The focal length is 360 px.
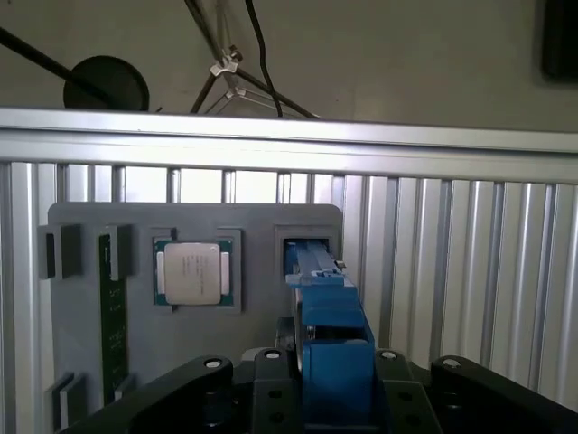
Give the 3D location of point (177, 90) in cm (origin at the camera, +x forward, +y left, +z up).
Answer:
(100.1, 31.3, 36.8)

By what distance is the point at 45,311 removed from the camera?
254mm

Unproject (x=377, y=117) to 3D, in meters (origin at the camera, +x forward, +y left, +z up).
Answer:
(1.059, -0.265, 0.311)

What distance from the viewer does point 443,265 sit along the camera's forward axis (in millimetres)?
271

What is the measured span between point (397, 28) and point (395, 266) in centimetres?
103.1

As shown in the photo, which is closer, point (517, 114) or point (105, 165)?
point (105, 165)

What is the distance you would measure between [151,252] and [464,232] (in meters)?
0.231

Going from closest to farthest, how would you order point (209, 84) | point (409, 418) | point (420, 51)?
point (409, 418) → point (209, 84) → point (420, 51)

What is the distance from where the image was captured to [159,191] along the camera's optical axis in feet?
0.851

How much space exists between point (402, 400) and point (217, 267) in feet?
0.574

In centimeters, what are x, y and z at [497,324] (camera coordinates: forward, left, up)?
(27.4, -16.1, -7.9)

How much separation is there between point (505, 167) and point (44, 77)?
1177 mm

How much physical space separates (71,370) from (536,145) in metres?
0.381

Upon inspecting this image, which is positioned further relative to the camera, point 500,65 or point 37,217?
point 500,65

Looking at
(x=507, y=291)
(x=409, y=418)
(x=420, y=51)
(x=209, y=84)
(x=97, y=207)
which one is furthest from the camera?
(x=420, y=51)

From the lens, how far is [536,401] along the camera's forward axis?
3.58 inches

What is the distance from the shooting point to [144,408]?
0.085m

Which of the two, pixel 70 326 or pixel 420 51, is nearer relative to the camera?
pixel 70 326

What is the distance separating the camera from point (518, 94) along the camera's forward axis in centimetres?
108.4

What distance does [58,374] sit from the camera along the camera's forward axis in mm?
249

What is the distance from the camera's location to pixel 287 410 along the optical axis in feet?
0.277

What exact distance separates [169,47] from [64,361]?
38.30 inches

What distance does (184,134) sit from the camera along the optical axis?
256 millimetres
